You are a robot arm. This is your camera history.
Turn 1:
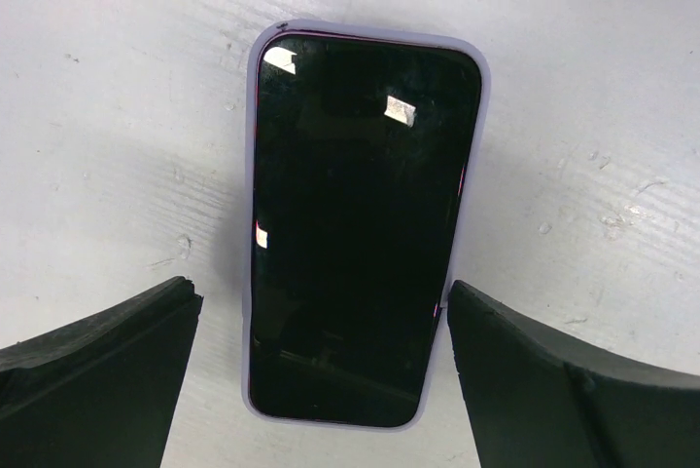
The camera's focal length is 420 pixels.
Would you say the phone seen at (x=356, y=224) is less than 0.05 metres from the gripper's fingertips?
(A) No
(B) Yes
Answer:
B
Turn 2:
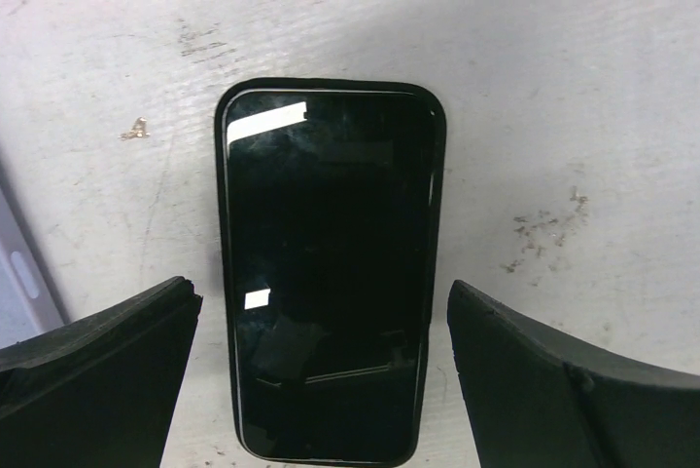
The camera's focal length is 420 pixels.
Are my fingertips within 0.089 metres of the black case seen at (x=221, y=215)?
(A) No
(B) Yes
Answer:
B
